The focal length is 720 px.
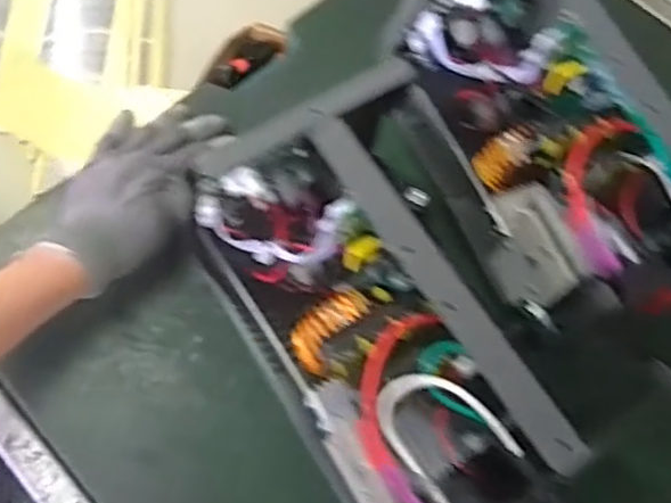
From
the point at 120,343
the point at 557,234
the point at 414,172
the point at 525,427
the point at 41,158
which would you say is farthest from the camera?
the point at 41,158

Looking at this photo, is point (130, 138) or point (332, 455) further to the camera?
point (130, 138)

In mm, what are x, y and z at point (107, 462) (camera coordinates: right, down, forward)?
(-144, 133, 458)

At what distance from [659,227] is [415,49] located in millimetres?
197

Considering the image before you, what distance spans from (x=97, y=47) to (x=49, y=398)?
35.5 cm

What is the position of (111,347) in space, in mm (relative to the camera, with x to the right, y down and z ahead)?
(-151, 64, 484)

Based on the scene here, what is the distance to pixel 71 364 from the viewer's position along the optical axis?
0.478 meters

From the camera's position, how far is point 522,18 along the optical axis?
0.493 m

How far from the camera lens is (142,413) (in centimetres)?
47.1

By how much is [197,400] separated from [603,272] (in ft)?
0.857

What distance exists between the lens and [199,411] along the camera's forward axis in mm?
472

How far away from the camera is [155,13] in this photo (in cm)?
69.6

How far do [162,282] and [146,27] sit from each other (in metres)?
0.305

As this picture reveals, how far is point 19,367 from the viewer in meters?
0.475

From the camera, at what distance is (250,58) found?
2.121ft

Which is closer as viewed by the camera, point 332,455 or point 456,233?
point 332,455

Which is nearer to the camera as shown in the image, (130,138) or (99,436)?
(99,436)

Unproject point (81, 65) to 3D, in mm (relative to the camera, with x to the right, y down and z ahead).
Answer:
(-241, -177, 671)

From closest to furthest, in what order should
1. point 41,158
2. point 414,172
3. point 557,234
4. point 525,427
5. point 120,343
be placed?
point 525,427, point 557,234, point 120,343, point 414,172, point 41,158

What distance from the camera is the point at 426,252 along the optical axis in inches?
14.70

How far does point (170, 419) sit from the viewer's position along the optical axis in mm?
471

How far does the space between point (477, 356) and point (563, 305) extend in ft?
0.401

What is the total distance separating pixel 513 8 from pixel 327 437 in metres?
0.311
